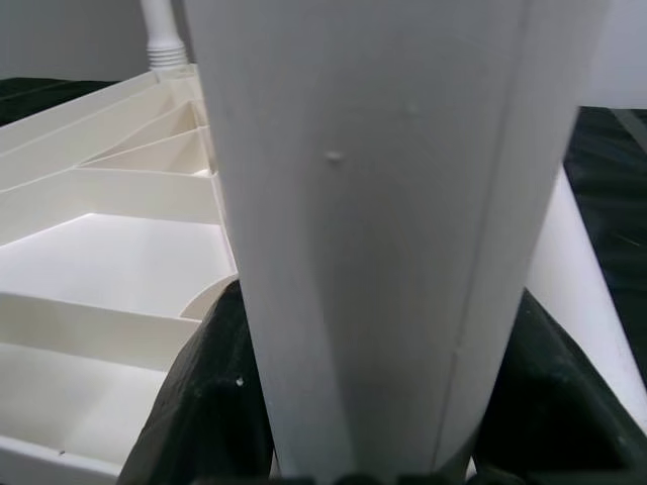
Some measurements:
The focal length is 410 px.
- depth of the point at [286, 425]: 6.2 centimeters
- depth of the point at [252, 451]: 6.1 centimeters
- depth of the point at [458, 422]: 5.9 centimeters
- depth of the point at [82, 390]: 14.5 centimeters
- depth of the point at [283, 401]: 6.0 centimeters
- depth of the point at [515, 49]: 4.6 centimeters
